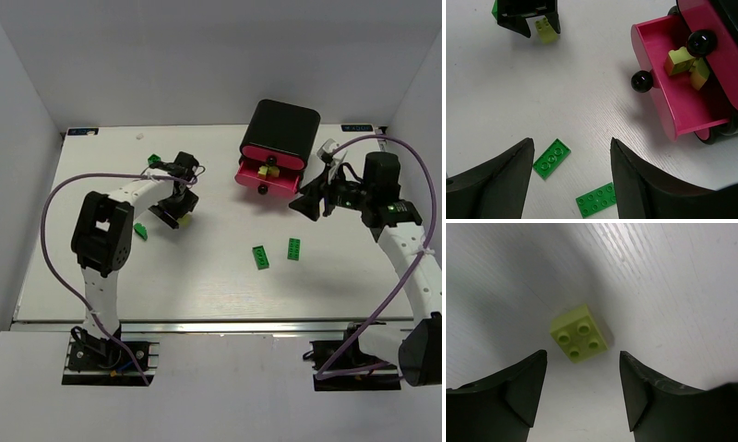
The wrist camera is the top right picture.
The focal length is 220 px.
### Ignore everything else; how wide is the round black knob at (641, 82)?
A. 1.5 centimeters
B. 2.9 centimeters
B

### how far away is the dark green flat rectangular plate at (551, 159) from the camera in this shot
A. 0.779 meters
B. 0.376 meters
B

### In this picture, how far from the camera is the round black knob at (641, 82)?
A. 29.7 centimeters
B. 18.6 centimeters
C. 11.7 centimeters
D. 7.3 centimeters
A

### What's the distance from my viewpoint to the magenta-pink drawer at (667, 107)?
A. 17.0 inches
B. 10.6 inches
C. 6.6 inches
B

